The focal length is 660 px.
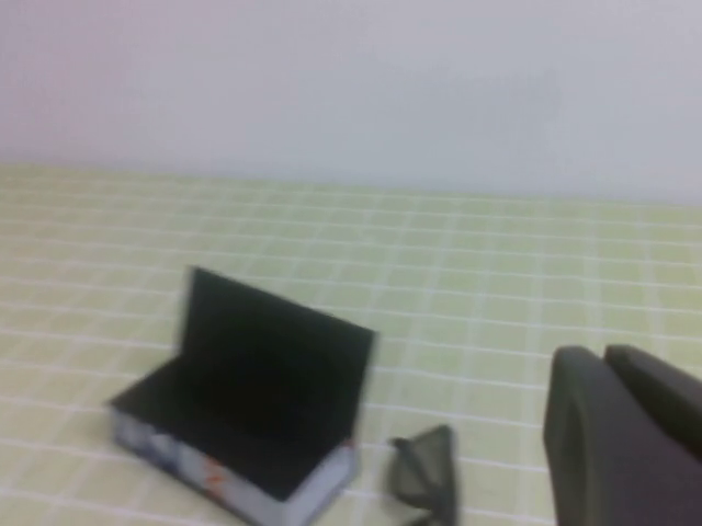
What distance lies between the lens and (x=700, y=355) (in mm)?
537

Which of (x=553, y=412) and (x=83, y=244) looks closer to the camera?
(x=553, y=412)

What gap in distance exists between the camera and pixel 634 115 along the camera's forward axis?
0.707 m

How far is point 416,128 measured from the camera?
2.558 feet

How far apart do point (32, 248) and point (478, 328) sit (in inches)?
20.73

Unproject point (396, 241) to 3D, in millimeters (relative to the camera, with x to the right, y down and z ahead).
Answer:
(53, -40, 735)

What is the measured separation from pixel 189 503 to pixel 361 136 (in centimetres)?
50.1

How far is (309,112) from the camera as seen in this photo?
80.6 centimetres

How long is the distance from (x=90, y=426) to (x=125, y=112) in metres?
0.503

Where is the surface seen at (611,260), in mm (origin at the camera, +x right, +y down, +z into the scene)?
(264, -17, 672)

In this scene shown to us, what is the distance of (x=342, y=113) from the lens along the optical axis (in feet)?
2.607

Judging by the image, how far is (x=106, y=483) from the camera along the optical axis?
0.455m

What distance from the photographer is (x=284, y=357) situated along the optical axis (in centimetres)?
44.1

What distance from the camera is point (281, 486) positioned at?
39.5cm

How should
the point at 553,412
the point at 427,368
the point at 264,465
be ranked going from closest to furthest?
1. the point at 553,412
2. the point at 264,465
3. the point at 427,368

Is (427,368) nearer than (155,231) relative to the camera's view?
Yes

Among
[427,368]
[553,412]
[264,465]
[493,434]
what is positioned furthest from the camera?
[427,368]

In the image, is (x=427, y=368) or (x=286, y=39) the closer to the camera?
(x=427, y=368)

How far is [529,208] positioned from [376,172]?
18.8 cm

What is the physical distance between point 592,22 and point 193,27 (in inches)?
17.52

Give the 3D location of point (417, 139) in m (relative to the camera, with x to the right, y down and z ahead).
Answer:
(0.081, -0.163, 0.787)

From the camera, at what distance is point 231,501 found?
16.76 inches

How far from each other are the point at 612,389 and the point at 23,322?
2.143ft
